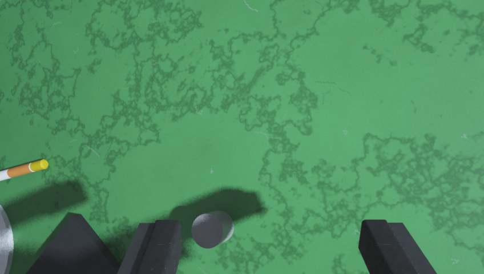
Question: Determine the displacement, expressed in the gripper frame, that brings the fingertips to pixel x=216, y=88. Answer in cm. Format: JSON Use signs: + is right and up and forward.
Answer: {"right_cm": -2.8, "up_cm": 3.1, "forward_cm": 10.7}

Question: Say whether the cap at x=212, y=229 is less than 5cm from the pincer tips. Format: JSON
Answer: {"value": false}

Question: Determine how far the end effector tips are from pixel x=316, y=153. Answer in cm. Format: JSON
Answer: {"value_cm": 7.7}

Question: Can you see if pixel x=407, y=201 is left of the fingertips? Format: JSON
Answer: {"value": false}

